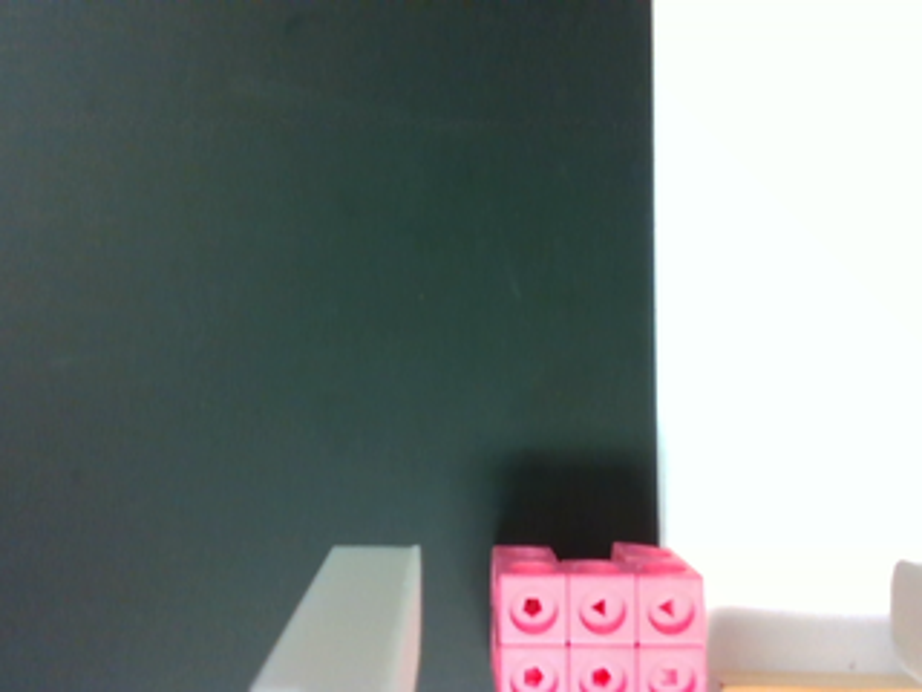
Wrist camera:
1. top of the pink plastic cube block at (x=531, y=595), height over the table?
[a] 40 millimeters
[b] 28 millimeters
a
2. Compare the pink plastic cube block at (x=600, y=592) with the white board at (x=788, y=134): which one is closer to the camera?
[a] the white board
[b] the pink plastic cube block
b
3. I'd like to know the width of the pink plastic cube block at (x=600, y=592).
19 millimeters
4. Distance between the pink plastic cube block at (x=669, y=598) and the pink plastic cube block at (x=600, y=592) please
20 millimeters
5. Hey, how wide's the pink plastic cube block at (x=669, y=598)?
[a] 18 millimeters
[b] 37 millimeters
a
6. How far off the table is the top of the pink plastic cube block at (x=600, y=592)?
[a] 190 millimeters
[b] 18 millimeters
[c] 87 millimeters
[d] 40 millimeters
d
